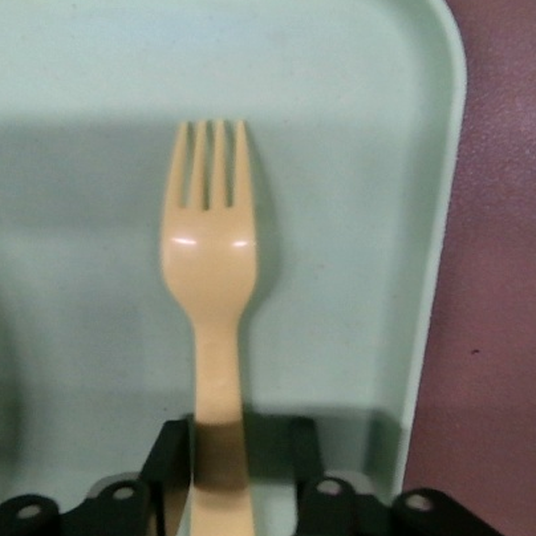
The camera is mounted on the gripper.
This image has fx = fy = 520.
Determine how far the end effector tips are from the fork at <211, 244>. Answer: 71 mm.
